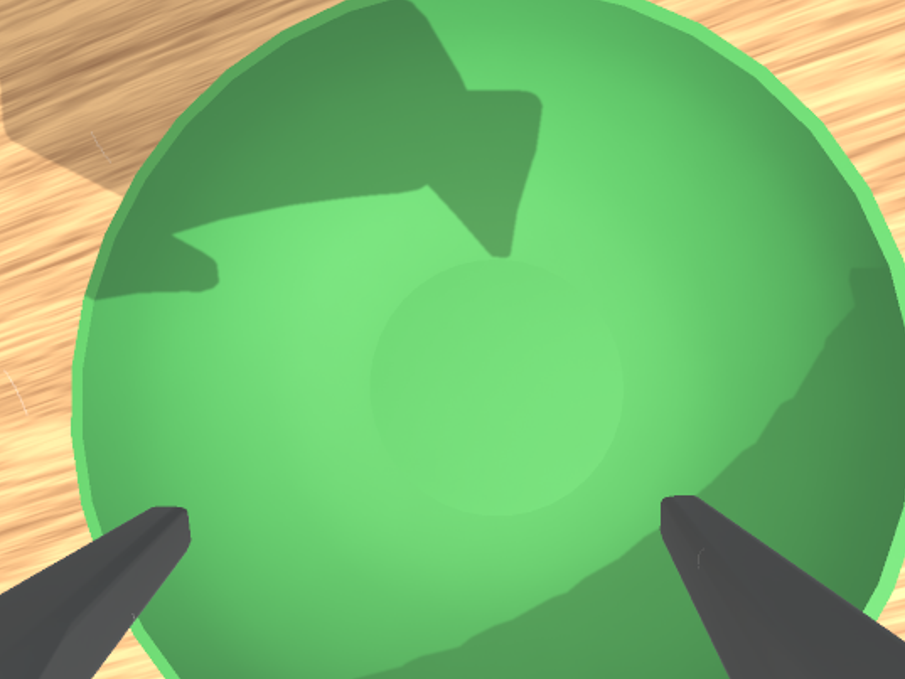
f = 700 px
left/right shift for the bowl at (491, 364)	12 millimeters to the right
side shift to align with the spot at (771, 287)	81 millimeters to the right
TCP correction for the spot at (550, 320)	29 millimeters to the right, then 11 millimeters up
